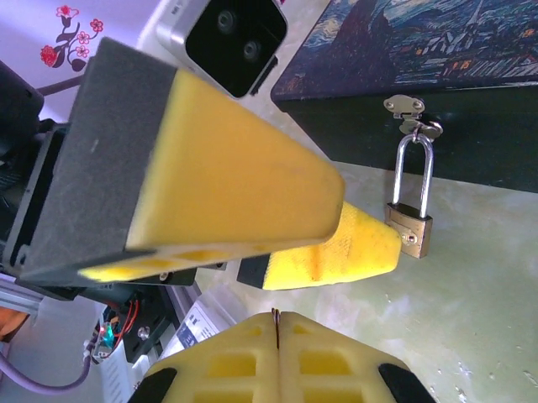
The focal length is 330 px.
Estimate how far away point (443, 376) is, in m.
0.164
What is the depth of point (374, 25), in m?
0.211
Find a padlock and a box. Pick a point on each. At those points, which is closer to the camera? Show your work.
Padlock: pixel (412, 222), depth ≈ 19.2 cm
Box: pixel (462, 56), depth ≈ 14.9 cm
Compare the depths: 14.9 < 19.2
Closer: box
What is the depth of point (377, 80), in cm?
18.1
